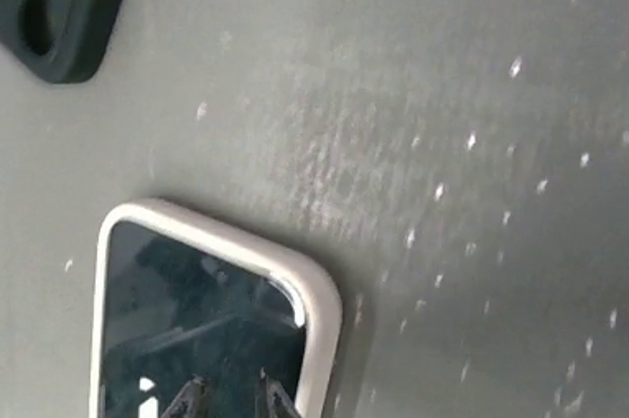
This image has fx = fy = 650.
### Does the ray from the fingers go within 2 centimetres of the white-rimmed phone located at [201, 297]? Reply YES or NO.
YES

### how far do the fingers have to go forward to get to the white-rimmed phone located at [201, 297]
(in centimetres) Round it. Write numbers in words.
three centimetres

